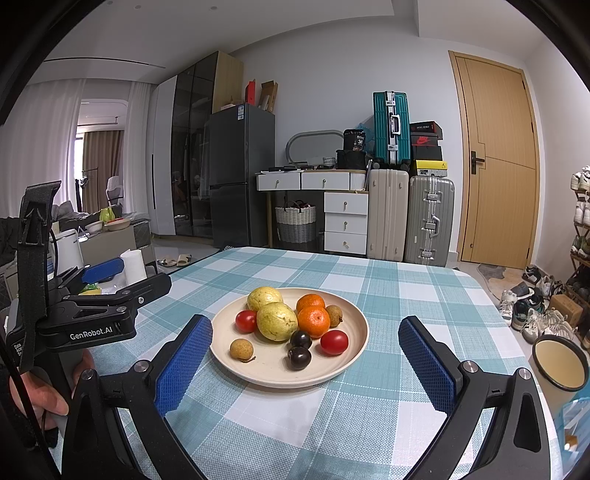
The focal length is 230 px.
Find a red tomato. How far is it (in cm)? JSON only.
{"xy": [335, 340], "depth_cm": 24.8}
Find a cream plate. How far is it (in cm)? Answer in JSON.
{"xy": [269, 370], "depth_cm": 22.9}
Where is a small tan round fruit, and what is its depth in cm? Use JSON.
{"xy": [240, 349], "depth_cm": 23.6}
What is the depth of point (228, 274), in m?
0.50
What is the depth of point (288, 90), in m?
2.31
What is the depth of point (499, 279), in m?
1.77
